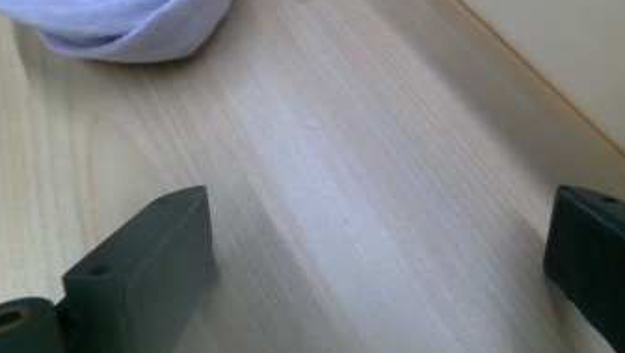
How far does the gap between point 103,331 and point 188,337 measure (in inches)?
1.55

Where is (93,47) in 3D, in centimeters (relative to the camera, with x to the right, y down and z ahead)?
(-6.2, -3.7, 12.0)

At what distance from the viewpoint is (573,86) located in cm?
11.1

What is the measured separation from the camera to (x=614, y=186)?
0.340 feet

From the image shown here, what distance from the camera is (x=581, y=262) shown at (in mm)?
72

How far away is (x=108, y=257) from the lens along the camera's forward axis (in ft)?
0.212

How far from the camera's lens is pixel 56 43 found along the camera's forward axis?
12.3cm

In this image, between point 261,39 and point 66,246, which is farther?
point 261,39

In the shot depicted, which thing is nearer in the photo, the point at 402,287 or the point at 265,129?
the point at 402,287

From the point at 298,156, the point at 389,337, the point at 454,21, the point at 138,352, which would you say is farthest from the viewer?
the point at 454,21

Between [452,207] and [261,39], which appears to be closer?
[452,207]

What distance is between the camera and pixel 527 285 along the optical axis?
0.306 ft

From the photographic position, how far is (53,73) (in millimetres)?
144

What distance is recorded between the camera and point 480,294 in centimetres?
9.4

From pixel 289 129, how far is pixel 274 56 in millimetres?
31

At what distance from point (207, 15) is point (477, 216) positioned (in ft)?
0.324

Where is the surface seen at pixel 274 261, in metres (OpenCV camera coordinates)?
(-0.010, 0.022, 0.104)

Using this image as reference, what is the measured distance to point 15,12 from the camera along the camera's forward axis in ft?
0.389

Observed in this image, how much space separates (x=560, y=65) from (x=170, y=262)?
115mm

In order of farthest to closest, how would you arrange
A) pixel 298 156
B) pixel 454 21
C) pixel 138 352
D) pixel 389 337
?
1. pixel 454 21
2. pixel 298 156
3. pixel 389 337
4. pixel 138 352

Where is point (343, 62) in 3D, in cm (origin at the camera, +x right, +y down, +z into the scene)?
(1.0, -3.8, 13.5)
